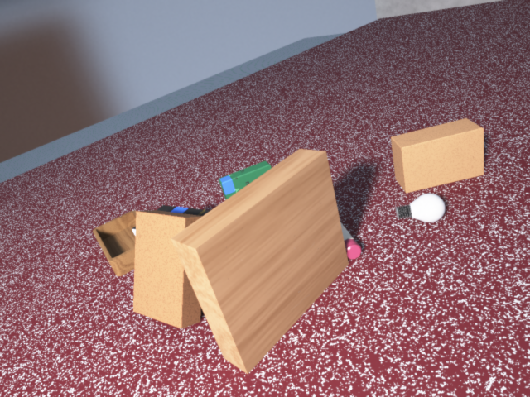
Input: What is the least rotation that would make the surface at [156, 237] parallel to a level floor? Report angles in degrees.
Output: 60
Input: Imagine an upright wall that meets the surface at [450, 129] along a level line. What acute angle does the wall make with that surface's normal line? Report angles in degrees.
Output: 0
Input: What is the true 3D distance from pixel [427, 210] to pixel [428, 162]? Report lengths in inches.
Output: 2.7
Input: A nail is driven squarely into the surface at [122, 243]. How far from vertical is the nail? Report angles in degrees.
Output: 0
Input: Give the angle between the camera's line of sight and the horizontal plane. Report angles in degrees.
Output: 27
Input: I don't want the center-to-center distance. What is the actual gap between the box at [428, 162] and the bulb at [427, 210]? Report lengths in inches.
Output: 1.6
